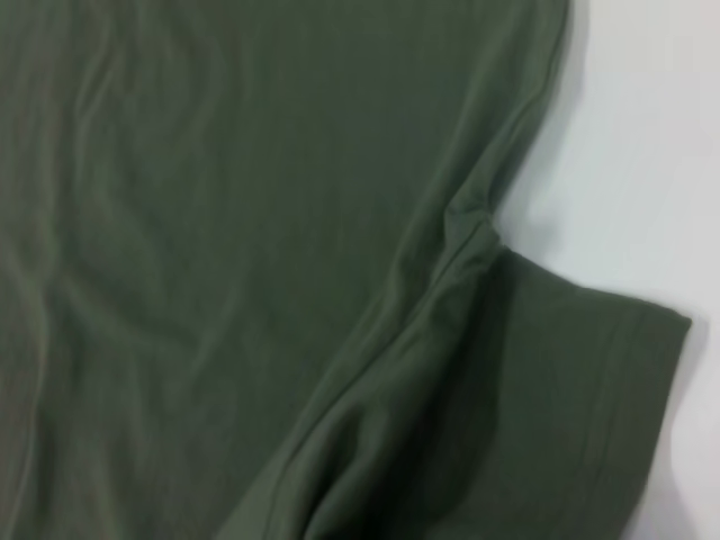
Given the spot at x=334, y=213 and the spot at x=695, y=129, return the one closer to the camera.

spot at x=695, y=129

Relative to the camera, is the spot at x=194, y=304 farther off than the sleeve at x=563, y=406?

Yes.

what is distance of the spot at x=596, y=252 to the camera
(in cm) Just the number.

23

Estimate the distance from the camera to the spot at x=602, y=45. (in cm) Just the number.

26

